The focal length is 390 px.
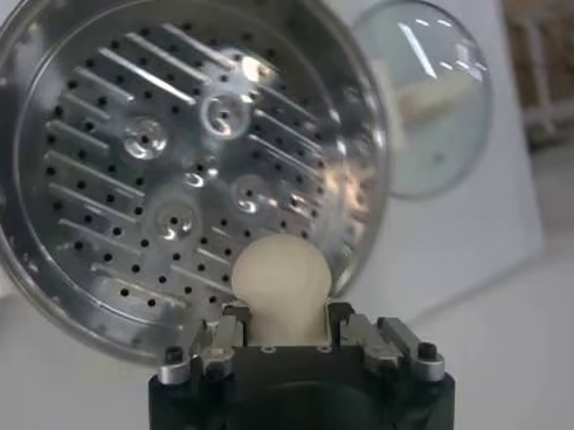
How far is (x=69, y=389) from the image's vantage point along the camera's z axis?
0.433 meters

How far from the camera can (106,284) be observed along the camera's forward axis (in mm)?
318

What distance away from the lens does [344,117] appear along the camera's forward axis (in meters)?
0.349

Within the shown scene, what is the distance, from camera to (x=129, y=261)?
32.3 cm

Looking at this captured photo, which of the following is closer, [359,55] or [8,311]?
[359,55]

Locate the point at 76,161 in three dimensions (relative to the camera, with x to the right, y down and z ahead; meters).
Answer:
(-0.170, -0.043, 0.304)

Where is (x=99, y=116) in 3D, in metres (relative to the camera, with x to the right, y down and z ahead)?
(-0.151, -0.080, 0.307)

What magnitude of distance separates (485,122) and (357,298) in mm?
342

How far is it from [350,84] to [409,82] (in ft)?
0.945

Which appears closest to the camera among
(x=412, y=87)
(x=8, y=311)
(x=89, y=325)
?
(x=89, y=325)

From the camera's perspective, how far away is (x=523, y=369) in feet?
1.466

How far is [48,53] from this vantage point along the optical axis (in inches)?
11.10

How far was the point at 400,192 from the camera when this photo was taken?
571mm

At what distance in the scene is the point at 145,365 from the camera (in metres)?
0.257

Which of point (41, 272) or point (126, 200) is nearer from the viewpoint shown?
point (41, 272)

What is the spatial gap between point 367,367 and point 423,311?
18.95 inches

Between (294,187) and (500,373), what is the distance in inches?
12.87

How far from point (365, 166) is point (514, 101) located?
18.06 inches

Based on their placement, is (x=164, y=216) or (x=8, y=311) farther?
(x=8, y=311)

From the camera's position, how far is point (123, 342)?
257 millimetres

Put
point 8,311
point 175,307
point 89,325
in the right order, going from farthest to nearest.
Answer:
1. point 8,311
2. point 175,307
3. point 89,325

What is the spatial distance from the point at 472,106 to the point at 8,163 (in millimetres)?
600

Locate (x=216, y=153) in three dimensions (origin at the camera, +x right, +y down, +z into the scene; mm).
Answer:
(-62, -54, 340)
